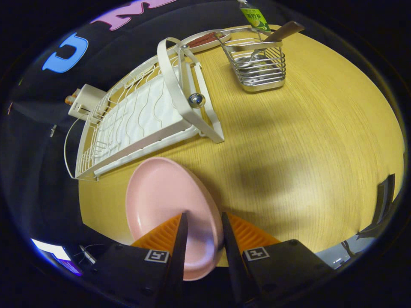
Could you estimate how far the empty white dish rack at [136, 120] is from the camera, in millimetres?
290
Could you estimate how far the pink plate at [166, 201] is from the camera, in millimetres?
182
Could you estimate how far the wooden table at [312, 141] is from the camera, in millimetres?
133
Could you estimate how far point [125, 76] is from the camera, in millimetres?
514
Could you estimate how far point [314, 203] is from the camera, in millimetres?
113
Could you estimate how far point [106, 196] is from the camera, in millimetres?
291
